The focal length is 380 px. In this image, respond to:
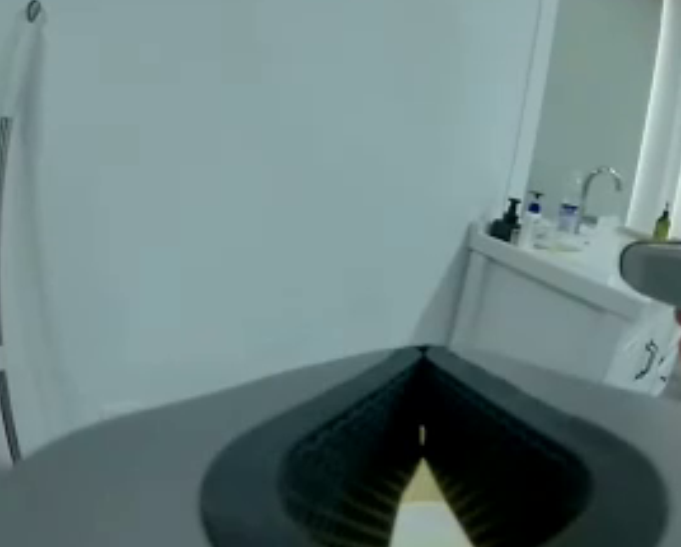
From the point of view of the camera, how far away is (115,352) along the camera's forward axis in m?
0.72

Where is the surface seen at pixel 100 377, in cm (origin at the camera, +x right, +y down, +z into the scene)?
(-45.3, 21.2, 72.0)

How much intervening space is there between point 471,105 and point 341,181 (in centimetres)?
39.9

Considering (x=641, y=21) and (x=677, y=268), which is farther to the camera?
(x=641, y=21)

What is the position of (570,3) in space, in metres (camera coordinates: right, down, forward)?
(0.821, -0.957, 0.992)

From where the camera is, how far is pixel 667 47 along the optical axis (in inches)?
58.37

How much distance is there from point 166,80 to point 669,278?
27.08 inches

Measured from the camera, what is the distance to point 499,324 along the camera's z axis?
0.99 metres

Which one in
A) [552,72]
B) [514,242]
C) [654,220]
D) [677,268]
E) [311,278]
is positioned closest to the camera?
[677,268]

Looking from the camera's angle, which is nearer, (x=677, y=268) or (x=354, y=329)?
(x=677, y=268)

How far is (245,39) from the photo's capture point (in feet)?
1.92

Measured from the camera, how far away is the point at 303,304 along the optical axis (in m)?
0.86

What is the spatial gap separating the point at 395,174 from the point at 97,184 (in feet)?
1.90

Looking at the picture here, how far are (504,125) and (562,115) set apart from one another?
18.95 inches

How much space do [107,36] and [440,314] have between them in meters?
1.00

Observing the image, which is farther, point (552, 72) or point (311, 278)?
point (552, 72)

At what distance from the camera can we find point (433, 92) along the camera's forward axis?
789mm

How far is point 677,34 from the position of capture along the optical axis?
1.42 metres

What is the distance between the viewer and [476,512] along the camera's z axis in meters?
0.10

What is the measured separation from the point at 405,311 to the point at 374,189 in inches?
13.93

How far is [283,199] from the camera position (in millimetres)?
741

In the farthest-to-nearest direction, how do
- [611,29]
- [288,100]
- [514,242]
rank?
[611,29], [514,242], [288,100]

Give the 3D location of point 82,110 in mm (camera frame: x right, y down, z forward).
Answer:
(-416, -226, 532)
